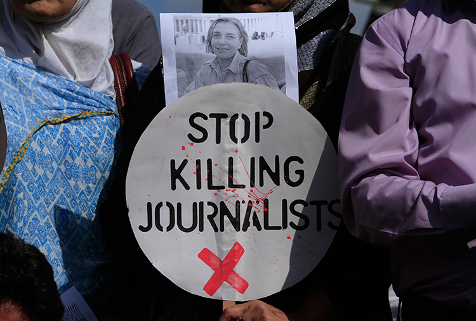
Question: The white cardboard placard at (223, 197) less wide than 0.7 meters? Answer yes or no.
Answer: Yes

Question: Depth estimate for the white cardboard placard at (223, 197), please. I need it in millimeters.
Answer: 1054 millimeters

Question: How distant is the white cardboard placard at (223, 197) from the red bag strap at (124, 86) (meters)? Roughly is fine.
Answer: 0.33 meters

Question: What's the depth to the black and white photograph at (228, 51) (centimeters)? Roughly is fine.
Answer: 114 centimeters

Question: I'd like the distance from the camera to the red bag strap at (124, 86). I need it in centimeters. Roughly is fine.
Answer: 127 centimeters

